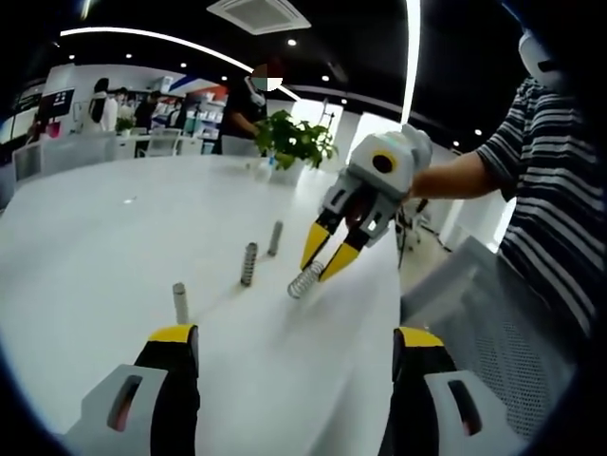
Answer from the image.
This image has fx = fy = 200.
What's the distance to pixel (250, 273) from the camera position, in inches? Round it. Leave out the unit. 9
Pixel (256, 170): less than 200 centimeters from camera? yes
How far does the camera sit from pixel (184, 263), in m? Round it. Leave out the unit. 0.24
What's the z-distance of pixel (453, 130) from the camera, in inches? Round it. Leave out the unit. 127
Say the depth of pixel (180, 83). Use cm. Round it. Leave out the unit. 317
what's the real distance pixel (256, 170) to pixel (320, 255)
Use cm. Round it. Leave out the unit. 79
